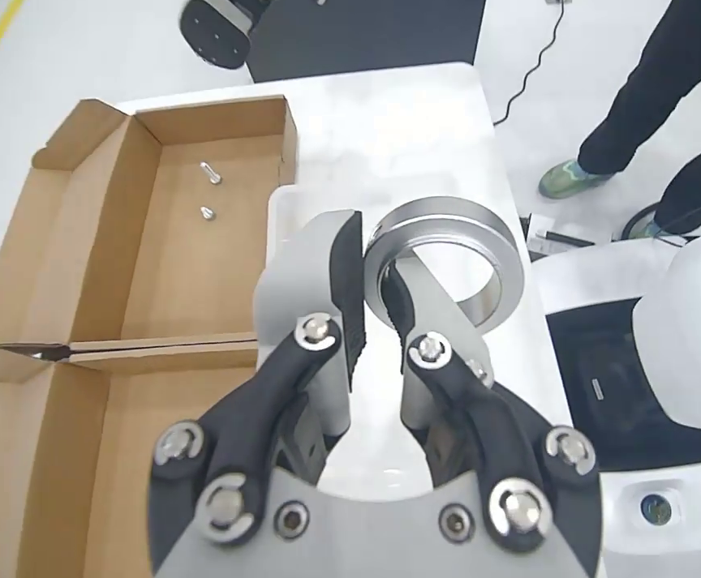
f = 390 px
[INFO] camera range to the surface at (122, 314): 48.3 cm
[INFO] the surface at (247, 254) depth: 49.0 cm
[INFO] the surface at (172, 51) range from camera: 172.4 cm
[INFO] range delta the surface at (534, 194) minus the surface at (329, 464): 86.8 cm
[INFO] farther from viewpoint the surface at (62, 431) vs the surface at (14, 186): The surface at (14, 186)
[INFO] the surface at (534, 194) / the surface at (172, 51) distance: 172.3 cm
